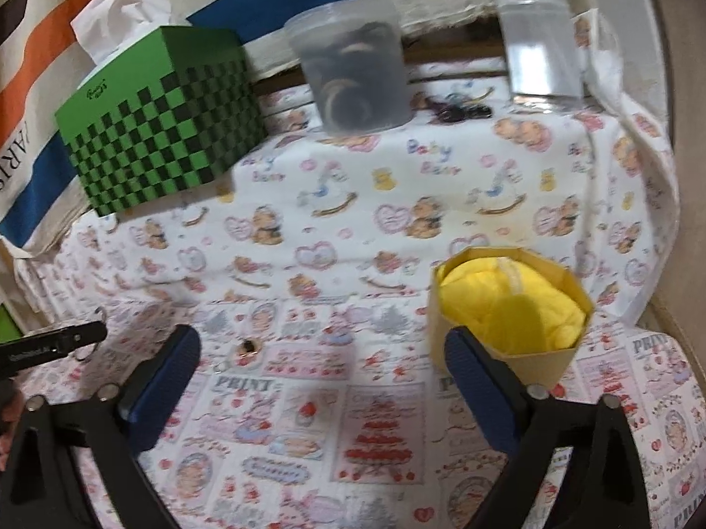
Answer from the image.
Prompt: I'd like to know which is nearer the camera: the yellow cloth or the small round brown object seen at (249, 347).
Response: The yellow cloth

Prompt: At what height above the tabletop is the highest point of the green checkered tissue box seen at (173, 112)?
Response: Approx. 25.7 cm

